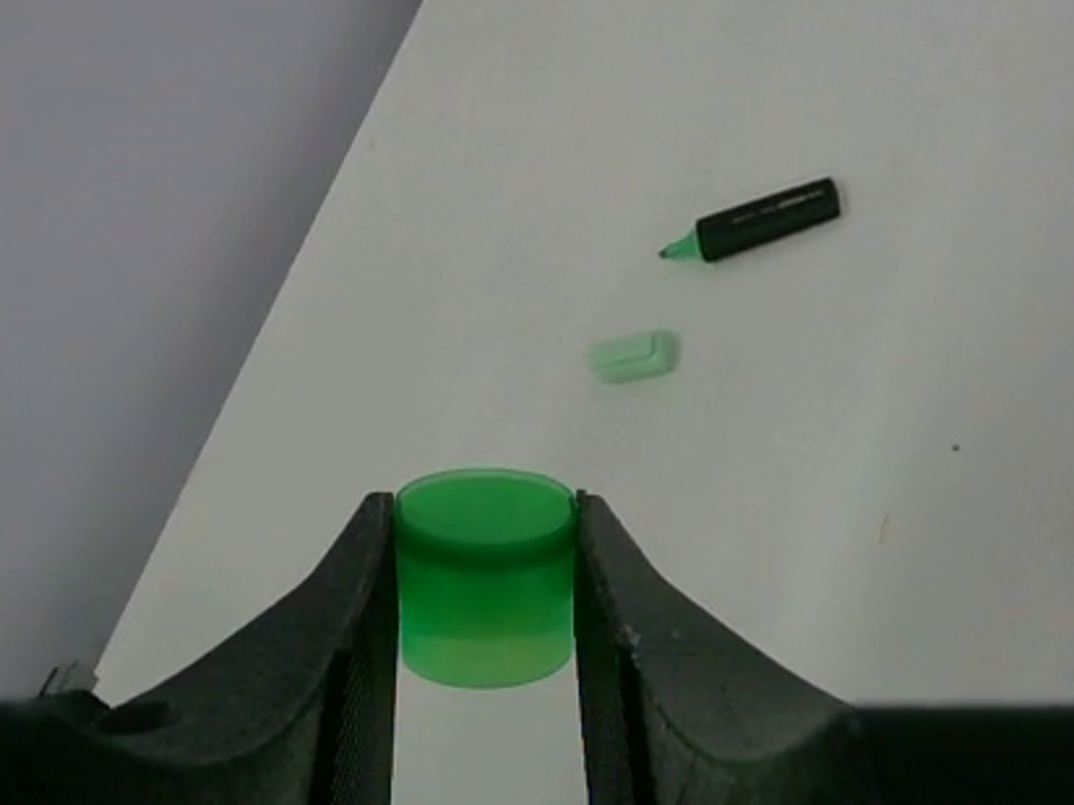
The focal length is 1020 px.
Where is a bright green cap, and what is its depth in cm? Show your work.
Pixel: (488, 577)
Opposite edges: (484, 470), (484, 689)
Span in the image = 689 − 470 = 219 px
Real span ≈ 3.3 cm
Distance = focal length × real span ÷ span in the image = 1020 × 3.3 ÷ 219 = 15.4 cm
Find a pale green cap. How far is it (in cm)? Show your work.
Pixel: (632, 360)
Opposite edges: (589, 366), (679, 349)
Span in the image = √((679 − 589)² + (366 − 349)²) = 92 px
Real span ≈ 4.9 cm
Distance = focal length × real span ÷ span in the image = 1020 × 4.9 ÷ 92 = 54.3 cm
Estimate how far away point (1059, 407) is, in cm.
41.1
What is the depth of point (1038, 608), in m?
0.385
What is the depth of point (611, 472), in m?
0.534
